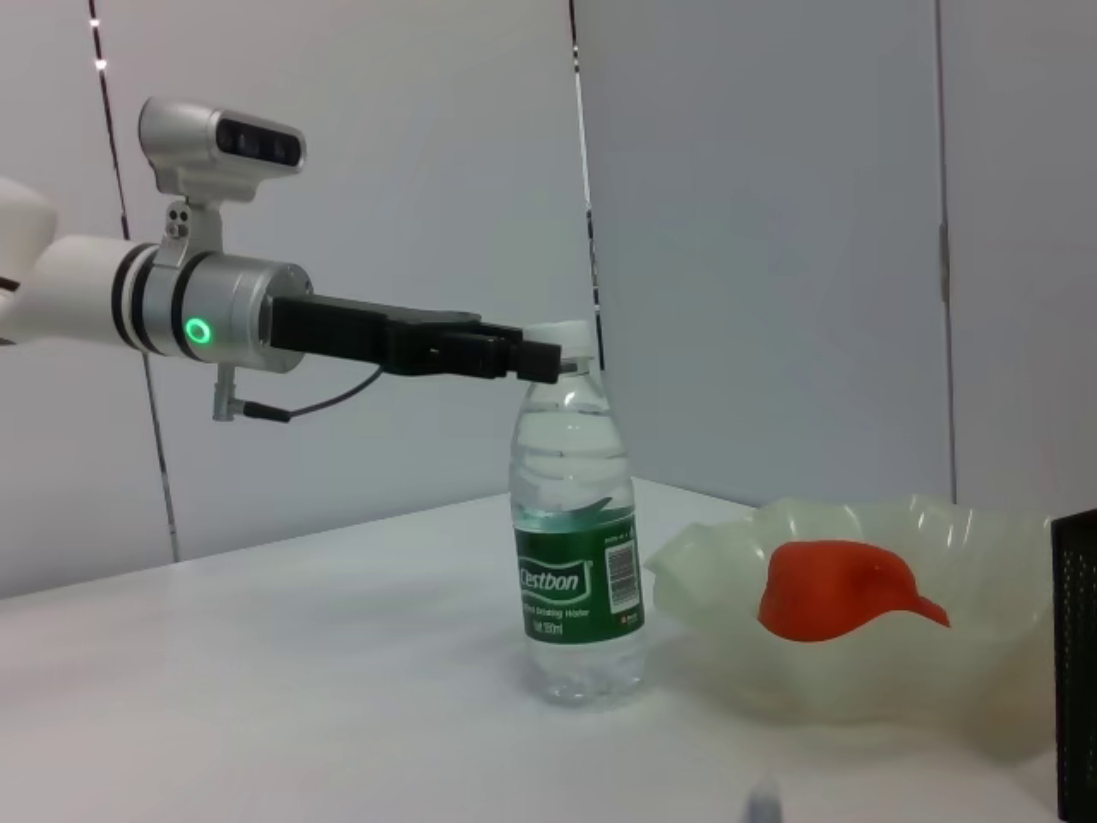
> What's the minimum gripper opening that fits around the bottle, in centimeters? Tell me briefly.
About 5.8 cm.
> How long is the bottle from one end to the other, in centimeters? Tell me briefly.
Roughly 17.4 cm at its longest.
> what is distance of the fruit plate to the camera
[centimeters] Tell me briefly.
42.4 cm, roughly.
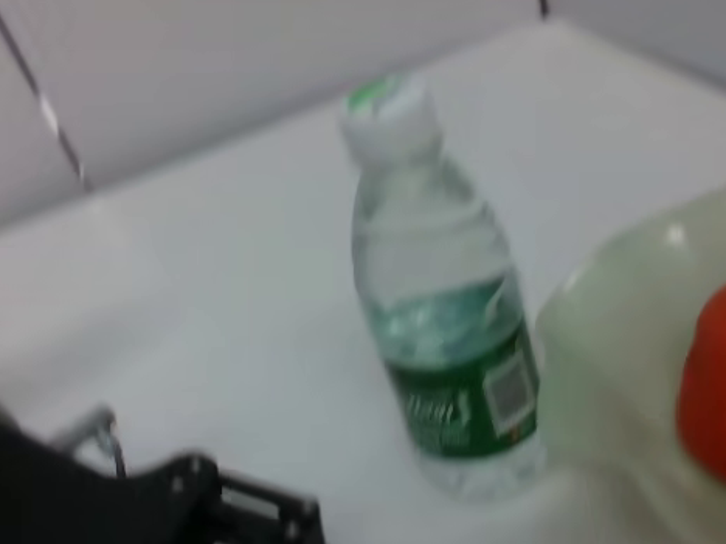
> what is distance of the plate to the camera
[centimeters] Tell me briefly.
40.2 cm, roughly.
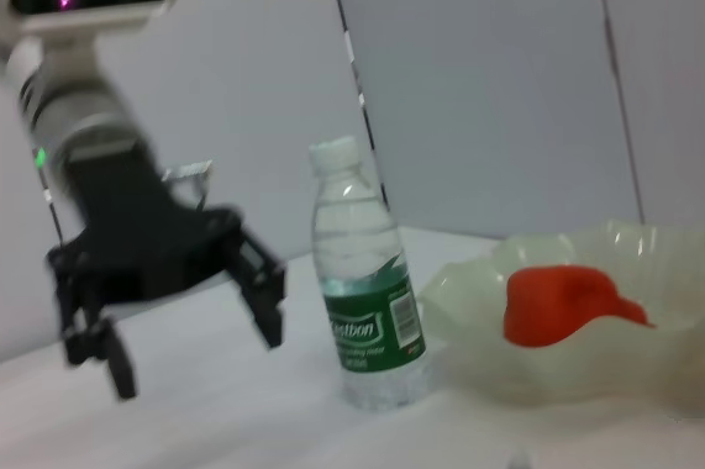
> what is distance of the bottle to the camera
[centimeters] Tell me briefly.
46.4 cm, roughly.
